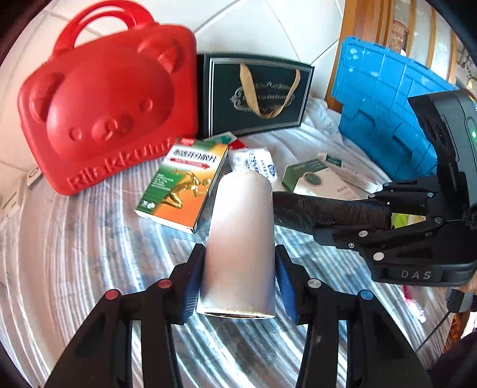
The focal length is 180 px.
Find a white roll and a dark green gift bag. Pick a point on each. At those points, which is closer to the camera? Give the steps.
White roll: at (241, 245), depth ~ 10.3 cm
Dark green gift bag: at (256, 98), depth ~ 29.1 cm
Depths: 10.3 < 29.1
Closer: white roll
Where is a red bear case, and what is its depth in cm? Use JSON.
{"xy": [107, 113], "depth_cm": 16.9}
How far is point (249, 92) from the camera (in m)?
0.28
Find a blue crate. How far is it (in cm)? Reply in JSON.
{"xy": [384, 119], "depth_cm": 27.8}
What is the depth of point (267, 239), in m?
0.11
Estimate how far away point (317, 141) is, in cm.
39.4
